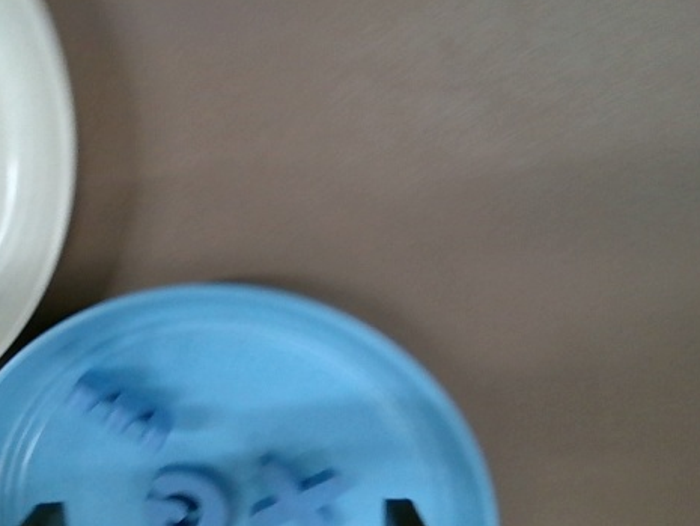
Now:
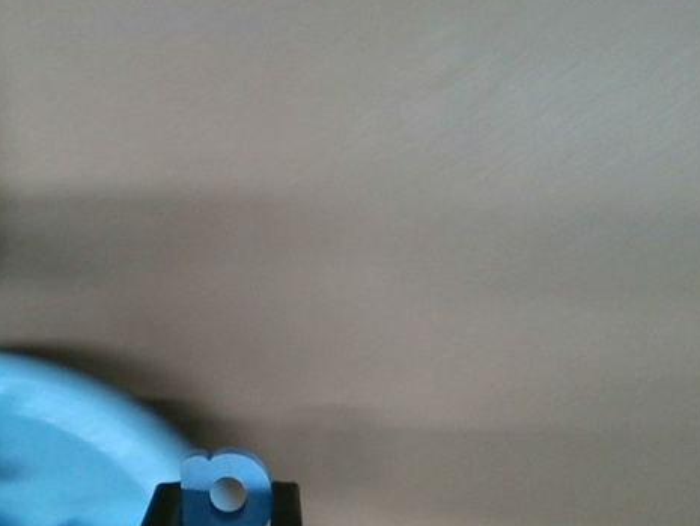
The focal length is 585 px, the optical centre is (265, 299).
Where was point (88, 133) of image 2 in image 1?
[272, 26]
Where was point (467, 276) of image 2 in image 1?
[666, 85]
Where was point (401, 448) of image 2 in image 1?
[630, 277]
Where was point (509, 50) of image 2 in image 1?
out of view
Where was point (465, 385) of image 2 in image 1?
[684, 197]
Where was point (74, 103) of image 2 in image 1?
out of view
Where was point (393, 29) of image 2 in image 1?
out of view
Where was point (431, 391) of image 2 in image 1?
[650, 211]
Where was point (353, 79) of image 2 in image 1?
out of view
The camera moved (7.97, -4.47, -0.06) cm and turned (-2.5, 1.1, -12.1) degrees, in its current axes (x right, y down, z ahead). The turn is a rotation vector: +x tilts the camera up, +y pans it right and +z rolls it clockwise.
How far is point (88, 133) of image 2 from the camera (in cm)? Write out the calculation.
Same point in image 1: (272, 26)
Lens distortion: small
Without the rotation = (272, 26) rotated by (2.5, -1.1, 12.1) degrees = (322, 1)
Parallax in x = 322 - 88 = 234 px
Pixels from centre = 322 - 265 = 57 px
Depth = (focal length · move right - pixels from centre · move ahead) / parallax = (585 · 7.97 - 57 · (-0.06)) / 234 = (4662.45 - (-3.42)) / 234 = 4665.87 / 234 = 19.9 cm
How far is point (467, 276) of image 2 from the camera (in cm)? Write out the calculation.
Same point in image 1: (666, 85)
Lens distortion: small
Without the rotation = (666, 85) rotated by (2.5, -1.1, 12.1) degrees = (694, 147)
Parallax in x = 694 - 467 = 227 px
Pixels from centre = 694 - 265 = 429 px
Depth = (focal length · move right - pixels from centre · move ahead) / parallax = (585 · 7.97 - 429 · (-0.06)) / 227 = (4662.45 - (-25.74)) / 227 = 4688.19 / 227 = 20.7 cm
